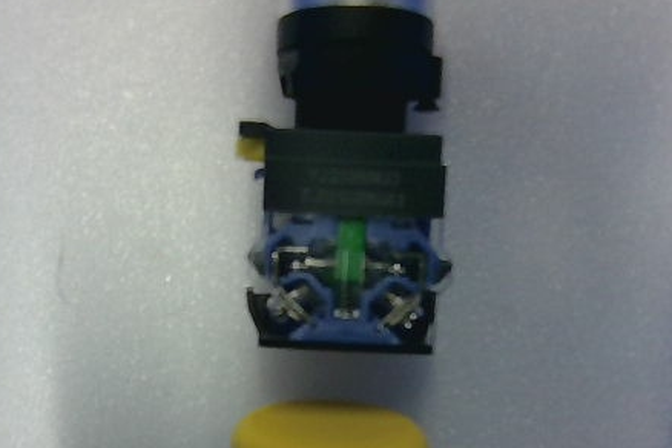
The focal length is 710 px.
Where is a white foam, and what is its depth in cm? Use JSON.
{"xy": [103, 68], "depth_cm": 15.3}
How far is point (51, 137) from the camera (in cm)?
15.4
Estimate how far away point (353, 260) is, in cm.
12.8
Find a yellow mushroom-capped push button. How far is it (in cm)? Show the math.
Pixel: (345, 444)
Opposite edges: (232, 444), (427, 444)
Apparent size = 427 - 232 = 195 px
Real size ≈ 3.8 cm
Distance from the camera = focal length × real size / apparent size = 710 × 3.8 / 195 = 13.8 cm
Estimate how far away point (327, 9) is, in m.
0.12
